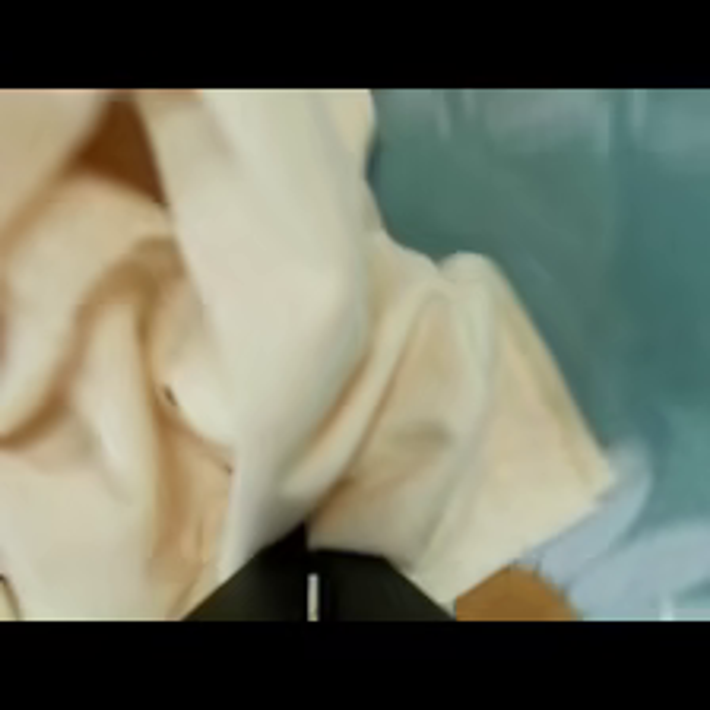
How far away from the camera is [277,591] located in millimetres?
144

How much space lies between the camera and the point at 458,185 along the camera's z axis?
167mm

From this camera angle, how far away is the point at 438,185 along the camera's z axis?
0.17 m

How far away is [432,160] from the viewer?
169mm

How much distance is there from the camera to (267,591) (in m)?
0.14
